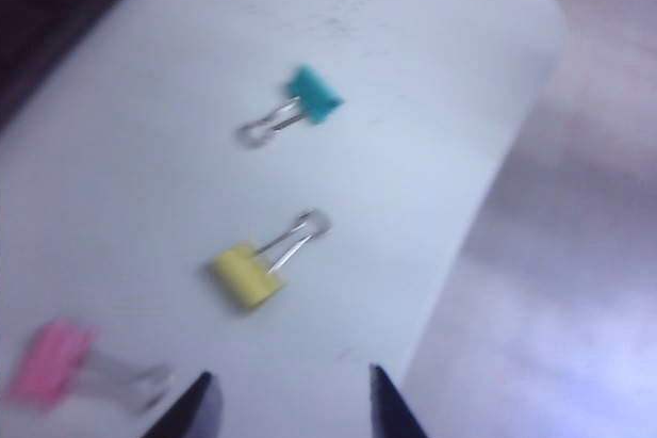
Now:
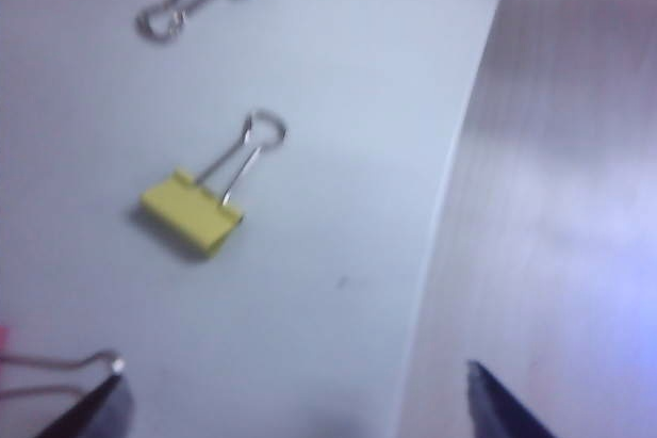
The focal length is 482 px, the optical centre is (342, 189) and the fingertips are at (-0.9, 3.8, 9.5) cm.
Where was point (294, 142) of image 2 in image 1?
[333, 237]
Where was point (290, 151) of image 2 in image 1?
[329, 244]
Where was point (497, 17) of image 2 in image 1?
[501, 171]
